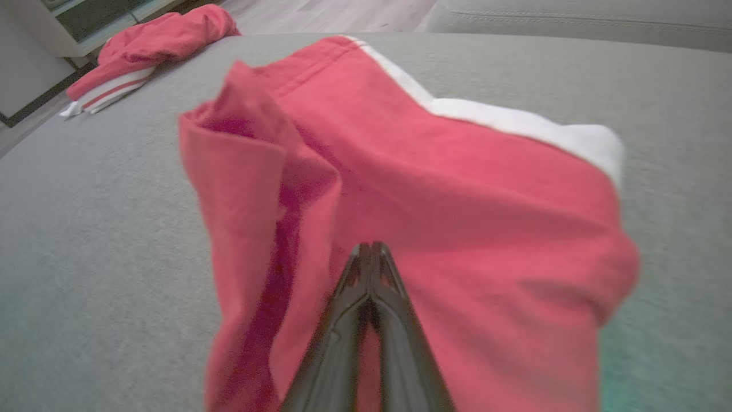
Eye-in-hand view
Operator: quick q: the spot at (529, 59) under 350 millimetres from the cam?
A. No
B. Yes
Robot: B
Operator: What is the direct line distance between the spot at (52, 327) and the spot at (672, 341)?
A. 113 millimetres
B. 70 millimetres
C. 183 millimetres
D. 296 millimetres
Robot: D
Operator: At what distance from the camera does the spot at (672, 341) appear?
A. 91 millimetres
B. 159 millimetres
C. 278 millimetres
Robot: A
